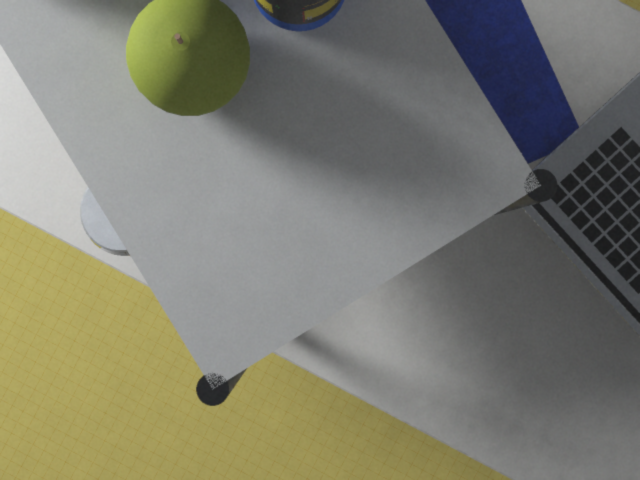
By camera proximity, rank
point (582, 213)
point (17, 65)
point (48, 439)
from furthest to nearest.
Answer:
point (48, 439), point (582, 213), point (17, 65)

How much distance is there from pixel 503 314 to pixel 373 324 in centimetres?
14.5

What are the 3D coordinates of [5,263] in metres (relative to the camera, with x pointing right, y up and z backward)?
(-0.601, -0.045, -1.865)

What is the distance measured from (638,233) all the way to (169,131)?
28.31 inches

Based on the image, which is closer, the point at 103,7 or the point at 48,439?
the point at 103,7

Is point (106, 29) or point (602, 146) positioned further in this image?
point (602, 146)

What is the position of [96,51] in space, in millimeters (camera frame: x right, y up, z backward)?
(-115, 97, -500)

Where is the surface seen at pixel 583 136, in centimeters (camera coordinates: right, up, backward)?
(29.1, 11.4, -107.9)

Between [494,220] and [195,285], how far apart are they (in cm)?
64.6

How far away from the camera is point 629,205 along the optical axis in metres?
1.076

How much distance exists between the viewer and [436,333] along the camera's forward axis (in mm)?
1086

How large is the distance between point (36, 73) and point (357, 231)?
183 mm

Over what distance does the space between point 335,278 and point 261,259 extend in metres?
0.039

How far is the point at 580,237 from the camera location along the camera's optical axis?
1.076 metres

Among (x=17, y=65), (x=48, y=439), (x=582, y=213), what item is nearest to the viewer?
(x=17, y=65)

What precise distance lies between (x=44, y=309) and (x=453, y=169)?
1.497 meters

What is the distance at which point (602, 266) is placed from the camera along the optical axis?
1.075m

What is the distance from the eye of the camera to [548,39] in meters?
1.093

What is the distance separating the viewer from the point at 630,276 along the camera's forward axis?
1.074m

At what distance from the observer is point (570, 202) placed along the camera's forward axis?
1.076 m

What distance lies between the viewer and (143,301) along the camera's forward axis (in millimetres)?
1863

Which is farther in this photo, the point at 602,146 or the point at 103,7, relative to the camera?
the point at 602,146

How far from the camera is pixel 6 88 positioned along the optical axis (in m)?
1.092
